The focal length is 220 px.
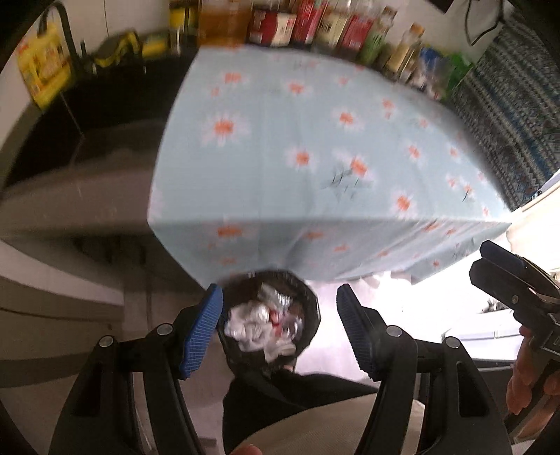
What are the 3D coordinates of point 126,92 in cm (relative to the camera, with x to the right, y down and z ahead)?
(-36.8, -33.7, 32.9)

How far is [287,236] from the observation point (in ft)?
0.85

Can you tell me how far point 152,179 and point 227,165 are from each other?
0.08 meters

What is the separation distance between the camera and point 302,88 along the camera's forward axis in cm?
29.9

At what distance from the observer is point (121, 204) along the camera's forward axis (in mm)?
178

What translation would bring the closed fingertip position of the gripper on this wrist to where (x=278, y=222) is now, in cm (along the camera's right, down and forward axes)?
(-0.3, -4.6, 8.2)

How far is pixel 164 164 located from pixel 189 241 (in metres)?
0.09

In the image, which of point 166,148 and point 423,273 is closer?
point 166,148

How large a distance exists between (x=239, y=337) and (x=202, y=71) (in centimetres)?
58.2

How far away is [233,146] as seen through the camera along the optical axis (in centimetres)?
22.5

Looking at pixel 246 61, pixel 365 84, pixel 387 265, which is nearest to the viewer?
pixel 246 61

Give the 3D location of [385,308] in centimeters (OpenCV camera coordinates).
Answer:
(60.3, 43.4, 110.0)

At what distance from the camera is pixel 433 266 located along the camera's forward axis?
67.0 centimetres

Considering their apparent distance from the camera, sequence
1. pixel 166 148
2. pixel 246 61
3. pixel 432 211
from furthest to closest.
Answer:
pixel 246 61
pixel 432 211
pixel 166 148

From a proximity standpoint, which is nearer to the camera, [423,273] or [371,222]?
[371,222]

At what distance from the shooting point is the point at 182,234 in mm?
209

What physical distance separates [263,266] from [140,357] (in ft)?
1.28

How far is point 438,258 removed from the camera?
619 mm

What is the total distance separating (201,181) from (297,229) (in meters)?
0.12

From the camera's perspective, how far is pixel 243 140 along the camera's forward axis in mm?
231

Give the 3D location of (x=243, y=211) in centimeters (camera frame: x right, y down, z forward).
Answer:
(-3.5, -2.1, 20.1)

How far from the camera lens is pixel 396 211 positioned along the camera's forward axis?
9.49 inches

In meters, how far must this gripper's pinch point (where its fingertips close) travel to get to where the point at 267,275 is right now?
0.40

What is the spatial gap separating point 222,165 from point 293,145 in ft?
0.29

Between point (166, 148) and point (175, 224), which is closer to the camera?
point (175, 224)

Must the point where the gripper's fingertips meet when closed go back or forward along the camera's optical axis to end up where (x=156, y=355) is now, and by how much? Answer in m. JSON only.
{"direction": "back", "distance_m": 0.072}

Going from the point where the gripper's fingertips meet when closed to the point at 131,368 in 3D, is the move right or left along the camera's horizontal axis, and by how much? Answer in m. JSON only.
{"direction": "left", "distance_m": 0.058}
